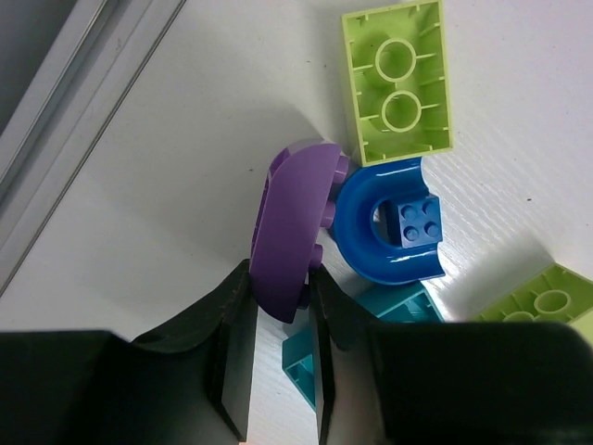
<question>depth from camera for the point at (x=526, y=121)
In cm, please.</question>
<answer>About 14.3 cm</answer>
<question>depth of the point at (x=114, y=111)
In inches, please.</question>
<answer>About 5.3 in</answer>
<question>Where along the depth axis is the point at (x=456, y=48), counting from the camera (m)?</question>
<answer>About 0.135 m</answer>
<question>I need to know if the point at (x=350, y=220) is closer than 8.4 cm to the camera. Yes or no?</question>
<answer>No</answer>
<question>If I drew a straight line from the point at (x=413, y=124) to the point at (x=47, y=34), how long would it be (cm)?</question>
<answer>About 14.3 cm</answer>
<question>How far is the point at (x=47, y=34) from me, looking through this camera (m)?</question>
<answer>About 0.139 m</answer>
